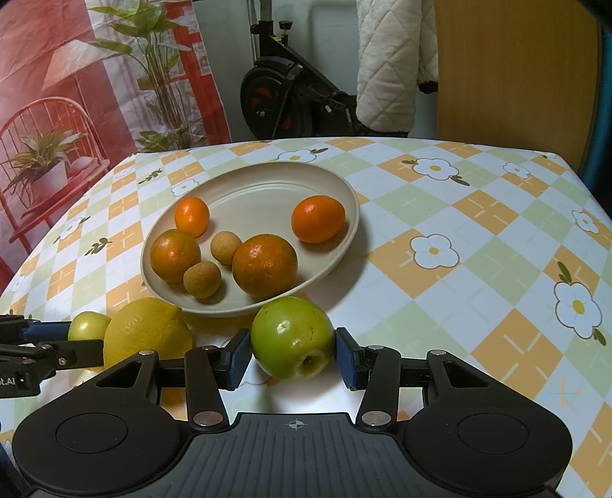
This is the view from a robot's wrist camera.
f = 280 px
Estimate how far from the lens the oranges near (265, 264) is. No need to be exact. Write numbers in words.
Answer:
one hundred eighty-two millimetres
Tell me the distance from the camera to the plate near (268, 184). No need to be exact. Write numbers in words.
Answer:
three hundred three millimetres
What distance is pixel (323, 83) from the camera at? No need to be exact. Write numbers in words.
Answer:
nine hundred twenty millimetres
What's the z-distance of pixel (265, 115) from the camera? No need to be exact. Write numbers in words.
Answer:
one thousand two hundred twenty-four millimetres
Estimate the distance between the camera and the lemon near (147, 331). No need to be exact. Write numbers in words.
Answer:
one hundred forty-eight millimetres
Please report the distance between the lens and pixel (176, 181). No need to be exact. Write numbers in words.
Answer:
three hundred ninety millimetres
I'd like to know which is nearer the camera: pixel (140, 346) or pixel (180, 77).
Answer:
pixel (140, 346)
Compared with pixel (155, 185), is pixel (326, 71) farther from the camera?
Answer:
yes
